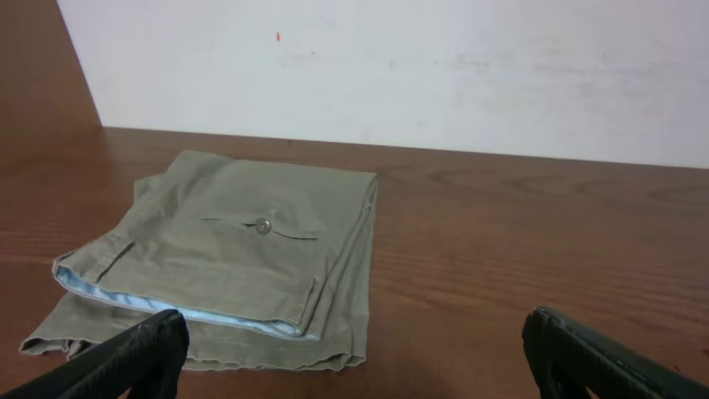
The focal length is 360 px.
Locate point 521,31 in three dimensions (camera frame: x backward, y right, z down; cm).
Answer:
(-49.6, 22.6, -23.4)

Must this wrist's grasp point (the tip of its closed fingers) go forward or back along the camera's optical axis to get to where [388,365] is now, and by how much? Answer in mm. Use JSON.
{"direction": "forward", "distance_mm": 173}

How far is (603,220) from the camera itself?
441 millimetres

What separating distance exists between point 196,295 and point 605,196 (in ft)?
1.695

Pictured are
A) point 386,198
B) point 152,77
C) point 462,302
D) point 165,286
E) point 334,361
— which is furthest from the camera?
point 152,77

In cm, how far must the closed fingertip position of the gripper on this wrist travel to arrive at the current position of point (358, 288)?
23.7

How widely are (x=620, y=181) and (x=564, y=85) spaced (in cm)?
16.4

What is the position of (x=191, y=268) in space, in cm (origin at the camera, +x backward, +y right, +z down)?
(-31.2, -14.6, 6.0)

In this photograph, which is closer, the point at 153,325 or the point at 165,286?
the point at 153,325

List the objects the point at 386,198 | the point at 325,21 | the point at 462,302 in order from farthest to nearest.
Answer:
the point at 325,21 → the point at 386,198 → the point at 462,302

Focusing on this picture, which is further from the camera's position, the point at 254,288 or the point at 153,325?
the point at 254,288

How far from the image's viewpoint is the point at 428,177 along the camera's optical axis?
52.0 centimetres

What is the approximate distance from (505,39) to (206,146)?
0.483 m

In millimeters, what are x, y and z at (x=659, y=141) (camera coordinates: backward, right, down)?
(-555, 471, -92)

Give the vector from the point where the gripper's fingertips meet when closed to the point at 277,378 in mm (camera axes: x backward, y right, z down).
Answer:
(-161, -57, 94)

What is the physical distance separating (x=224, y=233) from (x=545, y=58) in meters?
0.490

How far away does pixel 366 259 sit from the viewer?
14.11 inches

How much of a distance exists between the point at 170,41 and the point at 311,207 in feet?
1.245

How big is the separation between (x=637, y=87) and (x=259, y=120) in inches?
22.82

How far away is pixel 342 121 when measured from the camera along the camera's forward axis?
591mm

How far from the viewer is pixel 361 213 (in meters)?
0.400

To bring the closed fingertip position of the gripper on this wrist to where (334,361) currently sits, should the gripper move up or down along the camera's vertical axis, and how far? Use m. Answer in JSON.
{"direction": "down", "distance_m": 0.085}

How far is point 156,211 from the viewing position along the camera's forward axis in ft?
1.230

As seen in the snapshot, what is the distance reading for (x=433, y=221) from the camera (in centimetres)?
42.8

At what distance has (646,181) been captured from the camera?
20.91 inches

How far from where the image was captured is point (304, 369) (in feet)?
0.855
